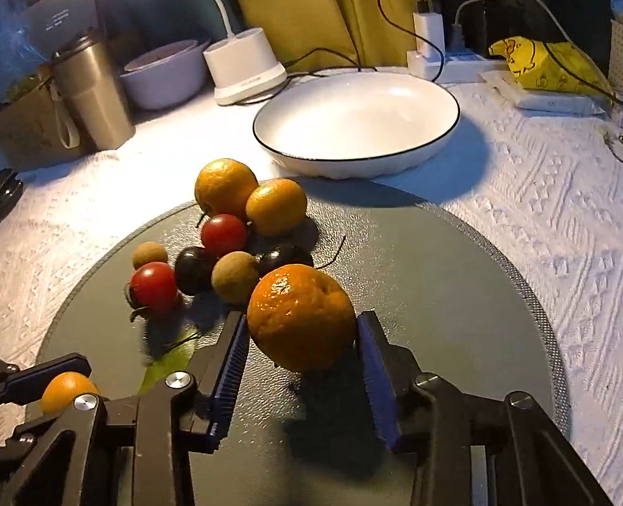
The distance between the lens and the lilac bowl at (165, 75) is 14.0 in.
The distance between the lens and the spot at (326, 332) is 4.3 in.
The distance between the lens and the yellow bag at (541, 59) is 8.7 in.
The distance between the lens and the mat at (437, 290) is 6.1 in.
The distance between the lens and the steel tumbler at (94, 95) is 11.7 in.
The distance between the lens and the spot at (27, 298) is 8.1 in.
